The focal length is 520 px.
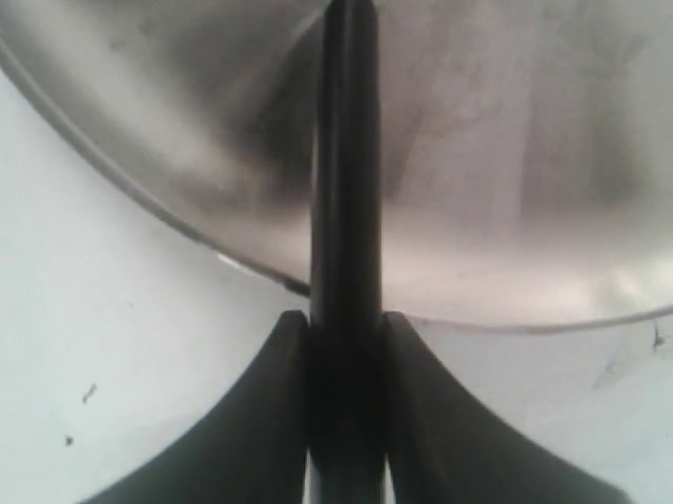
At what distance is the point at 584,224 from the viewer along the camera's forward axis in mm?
135

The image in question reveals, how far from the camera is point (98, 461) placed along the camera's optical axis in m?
0.158

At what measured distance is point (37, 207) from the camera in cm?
13.3

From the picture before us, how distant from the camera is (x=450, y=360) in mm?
152

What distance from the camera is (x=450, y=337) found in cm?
15.0

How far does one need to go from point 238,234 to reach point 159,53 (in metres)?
0.045

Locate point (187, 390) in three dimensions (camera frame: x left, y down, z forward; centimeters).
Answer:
(4.3, 4.7, 15.2)

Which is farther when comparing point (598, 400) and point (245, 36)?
point (598, 400)

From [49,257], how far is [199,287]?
3.9cm

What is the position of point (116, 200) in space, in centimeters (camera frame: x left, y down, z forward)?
(5.6, -0.8, 13.4)

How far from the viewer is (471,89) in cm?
12.4

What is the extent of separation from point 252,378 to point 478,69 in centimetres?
8.7

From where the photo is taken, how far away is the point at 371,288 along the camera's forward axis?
109mm

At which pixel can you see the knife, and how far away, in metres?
(346, 189), 0.109 metres

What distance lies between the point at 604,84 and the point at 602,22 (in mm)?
14

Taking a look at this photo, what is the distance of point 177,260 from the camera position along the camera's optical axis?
0.140 m

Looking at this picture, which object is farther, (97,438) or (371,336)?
(97,438)
